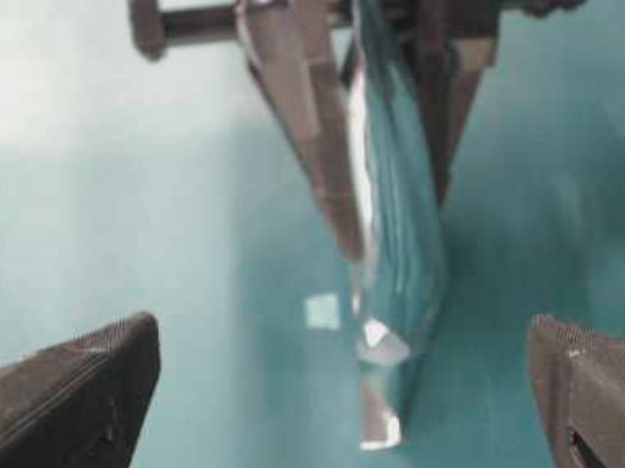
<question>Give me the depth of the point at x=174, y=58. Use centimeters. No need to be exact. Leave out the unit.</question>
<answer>46</answer>
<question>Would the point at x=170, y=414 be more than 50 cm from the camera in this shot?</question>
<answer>No.</answer>
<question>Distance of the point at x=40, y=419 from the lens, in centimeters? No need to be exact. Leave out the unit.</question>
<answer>11</answer>
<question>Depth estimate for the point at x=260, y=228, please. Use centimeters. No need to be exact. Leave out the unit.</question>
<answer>43</answer>
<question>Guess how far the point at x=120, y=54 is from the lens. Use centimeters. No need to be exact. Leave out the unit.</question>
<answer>46</answer>
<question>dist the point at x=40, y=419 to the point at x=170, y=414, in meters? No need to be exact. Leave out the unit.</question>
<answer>0.30</answer>
